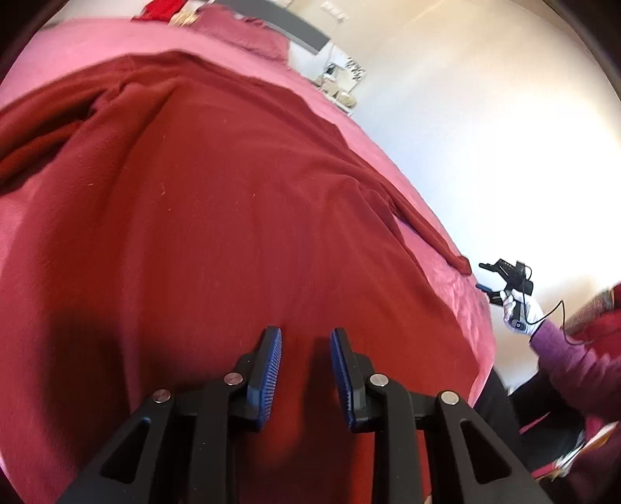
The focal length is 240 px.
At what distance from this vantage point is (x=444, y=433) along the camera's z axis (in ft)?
0.17

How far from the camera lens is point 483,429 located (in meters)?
0.04

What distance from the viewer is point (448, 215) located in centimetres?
110.5

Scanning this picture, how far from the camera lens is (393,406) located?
6.2 centimetres

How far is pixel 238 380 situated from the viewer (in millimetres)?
74

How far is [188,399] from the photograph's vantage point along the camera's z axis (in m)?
0.07

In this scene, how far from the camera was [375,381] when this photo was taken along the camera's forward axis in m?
0.07

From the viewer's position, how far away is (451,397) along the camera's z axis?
6.3 centimetres

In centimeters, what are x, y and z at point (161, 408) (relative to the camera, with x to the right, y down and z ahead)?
(-4.6, 4.4, 5.6)

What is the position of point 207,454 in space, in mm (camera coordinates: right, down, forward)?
(-25, 46, 43)

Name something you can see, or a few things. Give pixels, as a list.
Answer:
- large dark red garment [233,217]
